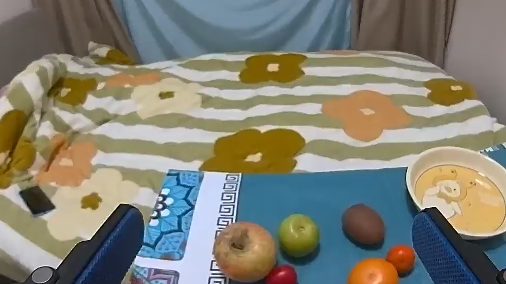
To reach the phone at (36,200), the apple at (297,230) would have to move horizontally in the image, toward the left.
the depth move for the phone to reach the apple, relative to the camera, is closer
